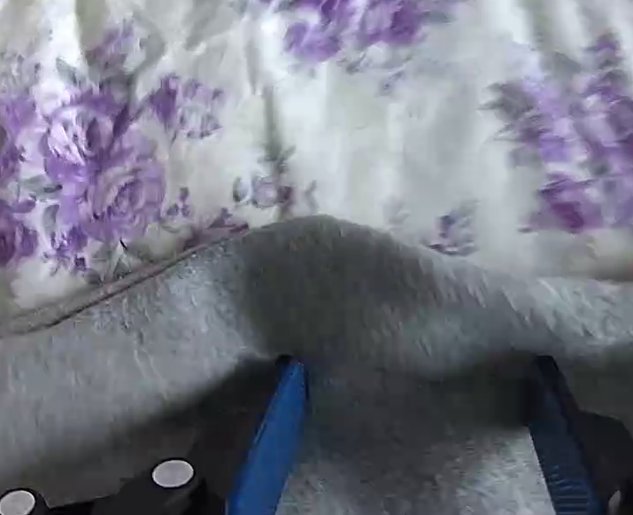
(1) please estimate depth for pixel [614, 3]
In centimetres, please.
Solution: It's roughly 16.6 cm from the lens.
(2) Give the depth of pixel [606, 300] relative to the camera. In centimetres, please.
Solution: Maybe 10.6 cm.
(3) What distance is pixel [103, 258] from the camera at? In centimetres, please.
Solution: Close to 13.2 cm.
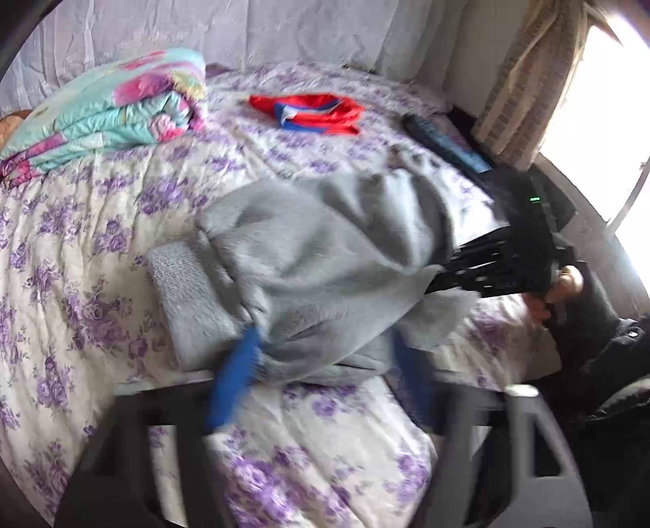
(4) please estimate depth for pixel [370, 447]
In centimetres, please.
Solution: It's roughly 13.7 cm from the lens.
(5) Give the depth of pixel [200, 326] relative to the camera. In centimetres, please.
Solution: Maybe 11.9 cm.
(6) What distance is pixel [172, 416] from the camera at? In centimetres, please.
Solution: Close to 5.6 cm.
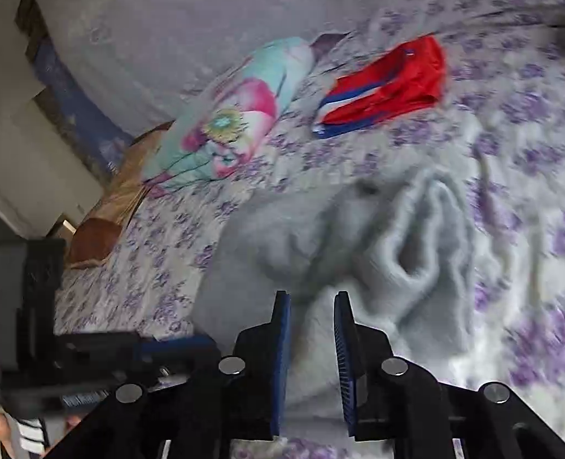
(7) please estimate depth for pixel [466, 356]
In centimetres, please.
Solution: It's roughly 19.9 cm from the lens.
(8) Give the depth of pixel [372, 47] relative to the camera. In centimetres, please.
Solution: Maybe 64.8 cm.
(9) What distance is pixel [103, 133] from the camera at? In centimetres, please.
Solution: Close to 148.4 cm.
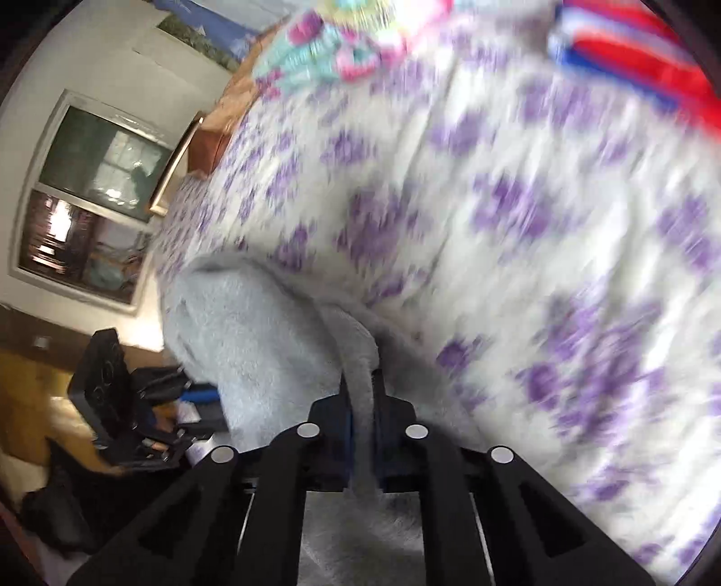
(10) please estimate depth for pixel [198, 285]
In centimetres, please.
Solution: It's roughly 19.5 cm from the lens.
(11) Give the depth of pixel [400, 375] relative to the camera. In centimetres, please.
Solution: Maybe 12.7 cm.
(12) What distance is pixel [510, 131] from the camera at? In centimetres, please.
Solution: Close to 13.3 cm.
